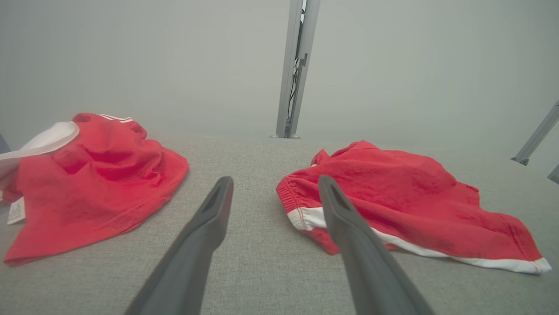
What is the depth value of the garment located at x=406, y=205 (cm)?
26.3 cm
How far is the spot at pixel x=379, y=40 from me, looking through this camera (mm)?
616 mm
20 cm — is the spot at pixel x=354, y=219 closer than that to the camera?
yes
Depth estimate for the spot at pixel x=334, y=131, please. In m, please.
0.773 m
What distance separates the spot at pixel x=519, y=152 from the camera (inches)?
33.4 in
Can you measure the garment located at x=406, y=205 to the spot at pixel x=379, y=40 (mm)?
562 mm
